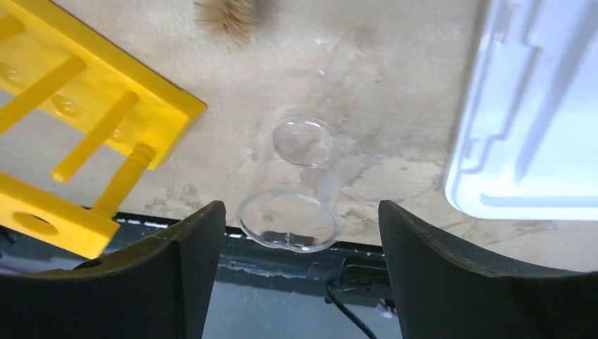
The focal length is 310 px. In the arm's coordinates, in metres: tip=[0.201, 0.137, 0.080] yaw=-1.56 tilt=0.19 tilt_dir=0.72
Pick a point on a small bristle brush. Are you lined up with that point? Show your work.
Small bristle brush: pixel (225, 15)
Spot straight below the gripper: (316, 123)
Error right in the picture ≈ -0.048 m
Error up in the picture ≈ 0.066 m
Picture right, in the arm's axes = (cos(yaw), sin(yaw)) = (cos(-1.56), sin(-1.56)) = (0.011, -1.000)
Picture up, in the arm's axes = (-sin(yaw), cos(yaw)) = (1.000, 0.011)
Move = error right × picture right + error up × picture up = -0.048 × (0.011, -1.000) + 0.066 × (1.000, 0.011) = (0.065, 0.049) m
New position = tip + move = (0.201, 0.137) + (0.065, 0.049) = (0.266, 0.186) m
Distance to move = √(0.065² + 0.049²) = 0.081 m
Lined up (within 0.02 m)? 0.081 ≥ 0.02, so no
